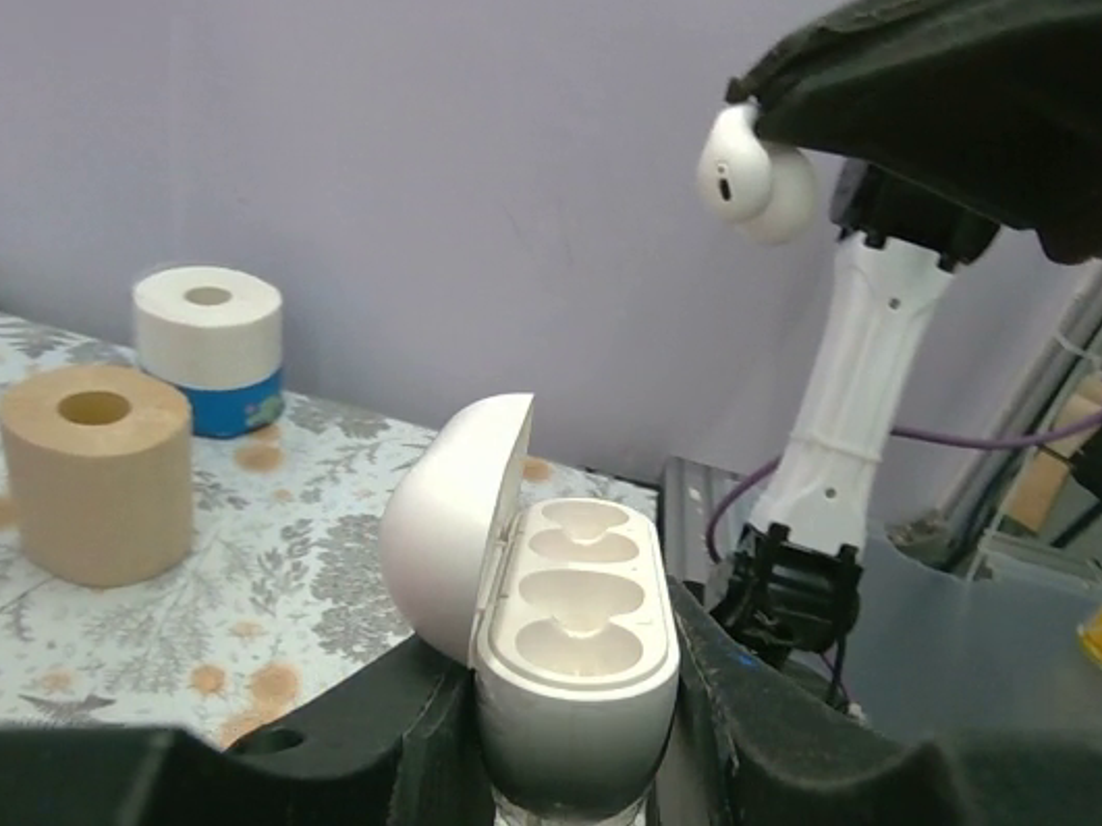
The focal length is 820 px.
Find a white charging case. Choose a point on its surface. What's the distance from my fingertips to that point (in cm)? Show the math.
Where the fingertips would meet: at (577, 587), depth ≈ 14.9 cm
White charging case: at (544, 596), depth ≈ 10.8 cm
Forward = object depth - fingertip depth = 10.8 - 14.9 = -4.1 cm
Right of the fingertips ≈ -0.4 cm
Down from the fingertips ≈ -0.4 cm
Straight-line distance = √(forward² + right² + down²) = √((-4.1)² + (-0.4)² + (-0.4)²) = 4.1 cm
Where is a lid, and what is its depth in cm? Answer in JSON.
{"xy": [451, 507], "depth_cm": 9.6}
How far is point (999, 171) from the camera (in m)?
0.154
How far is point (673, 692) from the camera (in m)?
0.096
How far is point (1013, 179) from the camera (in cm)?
15.7
